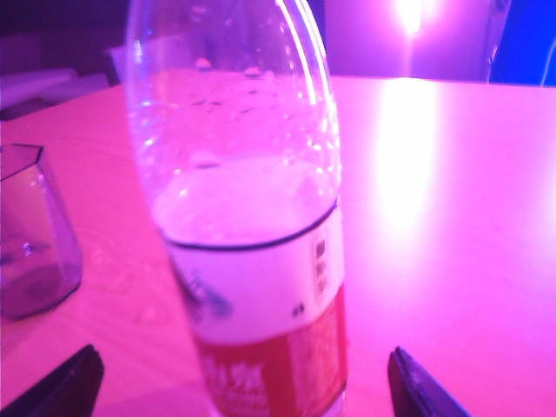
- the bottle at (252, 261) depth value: 119 millimeters
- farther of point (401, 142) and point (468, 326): point (401, 142)
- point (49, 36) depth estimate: 2427 millimeters
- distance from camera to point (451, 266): 289 millimeters
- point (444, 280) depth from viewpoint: 277 millimeters
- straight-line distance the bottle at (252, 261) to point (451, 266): 217 millimeters
